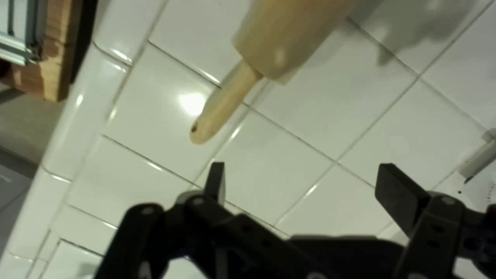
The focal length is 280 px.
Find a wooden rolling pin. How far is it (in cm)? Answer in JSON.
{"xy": [286, 27], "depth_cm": 18.8}
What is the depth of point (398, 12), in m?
0.240
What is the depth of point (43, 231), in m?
0.349
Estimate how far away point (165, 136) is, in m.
0.290
